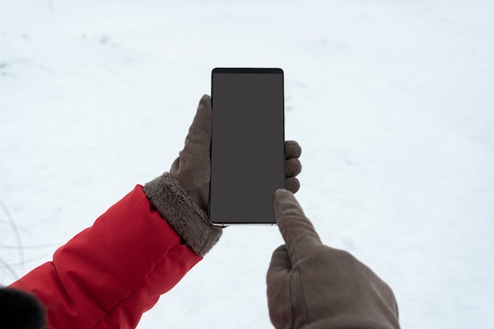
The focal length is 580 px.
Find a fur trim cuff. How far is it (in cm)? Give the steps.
Location: (182, 214)
Opposite edges: (152, 180), (211, 247)
Size in pixels = √((211 − 152)² + (247 − 180)²) = 89 px
Actual size ≈ 9.0 cm
Distance from the camera = focal length × actual size ÷ size in pixels = 580 × 9.0 ÷ 89 = 58.7 cm
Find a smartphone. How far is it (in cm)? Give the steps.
Location: (245, 145)
Opposite edges: (242, 222), (250, 69)
Size in pixels = √((250 − 242)² + (222 − 69)²) = 153 px
Actual size ≈ 16.3 cm
Distance from the camera = focal length × actual size ÷ size in pixels = 580 × 16.3 ÷ 153 = 61.8 cm
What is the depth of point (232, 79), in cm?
61.8
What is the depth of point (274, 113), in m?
0.617
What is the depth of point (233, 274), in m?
0.788
